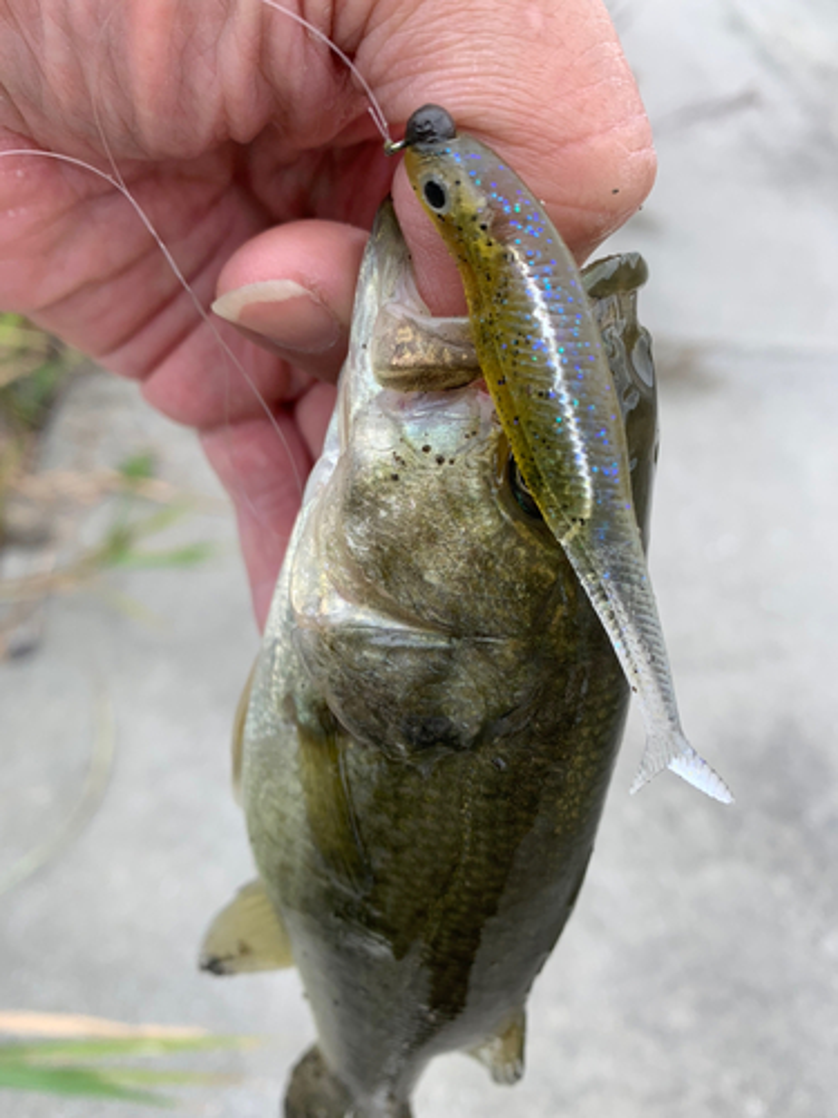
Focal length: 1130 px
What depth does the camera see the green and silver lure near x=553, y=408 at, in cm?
13.1
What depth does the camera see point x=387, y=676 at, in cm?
16.0
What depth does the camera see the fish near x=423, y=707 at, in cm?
15.9
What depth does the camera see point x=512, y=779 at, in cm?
16.1
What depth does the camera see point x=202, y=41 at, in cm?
15.9
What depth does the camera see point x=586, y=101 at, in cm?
14.4
